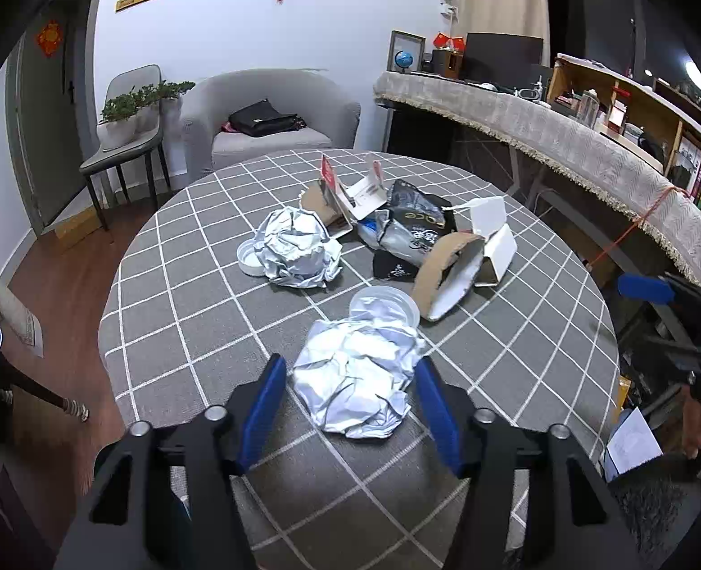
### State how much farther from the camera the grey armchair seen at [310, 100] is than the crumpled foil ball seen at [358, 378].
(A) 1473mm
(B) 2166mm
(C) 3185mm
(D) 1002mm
D

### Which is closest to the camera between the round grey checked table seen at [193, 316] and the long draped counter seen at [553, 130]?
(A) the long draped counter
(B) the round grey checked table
B

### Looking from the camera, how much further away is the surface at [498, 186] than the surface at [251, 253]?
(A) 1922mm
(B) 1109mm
B

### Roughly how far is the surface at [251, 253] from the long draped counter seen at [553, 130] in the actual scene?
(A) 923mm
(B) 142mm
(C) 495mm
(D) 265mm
A

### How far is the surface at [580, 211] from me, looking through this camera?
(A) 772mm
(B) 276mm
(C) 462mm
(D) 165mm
A

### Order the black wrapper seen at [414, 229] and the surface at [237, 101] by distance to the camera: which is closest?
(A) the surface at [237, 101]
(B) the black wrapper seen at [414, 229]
B

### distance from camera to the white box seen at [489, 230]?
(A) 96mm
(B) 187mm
B

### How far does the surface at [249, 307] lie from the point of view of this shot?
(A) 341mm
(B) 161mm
B

